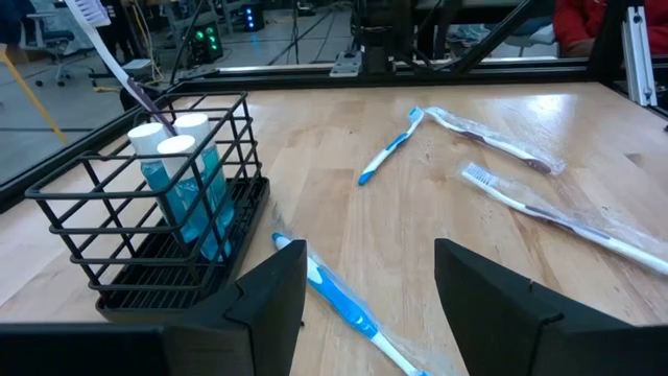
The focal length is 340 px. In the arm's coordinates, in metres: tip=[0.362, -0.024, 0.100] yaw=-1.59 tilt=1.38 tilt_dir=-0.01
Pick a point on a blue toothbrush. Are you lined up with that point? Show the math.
Blue toothbrush: pixel (336, 298)
Where the gripper would land, going straight down: below the picture
Error right in the picture: about -0.016 m
Error up in the picture: about 0.065 m
Picture right, in the arm's axes = (cos(yaw), sin(yaw)) = (cos(-1.59), sin(-1.59)) = (-0.019, -1.000)
Picture up, in the arm's axes = (-sin(yaw), cos(yaw)) = (1.000, -0.019)
Move = error right * picture right + error up * picture up = -0.016 * (-0.019, -1.000) + 0.065 * (1.000, -0.019) = (0.065, 0.015) m
New position = tip + move = (0.362, -0.024) + (0.065, 0.015) = (0.427, -0.009) m
Distance to move = sqrt(0.065^2 + 0.015^2) = 0.067 m
Lined up (within 0.02 m)? 0.067 >= 0.02, so no
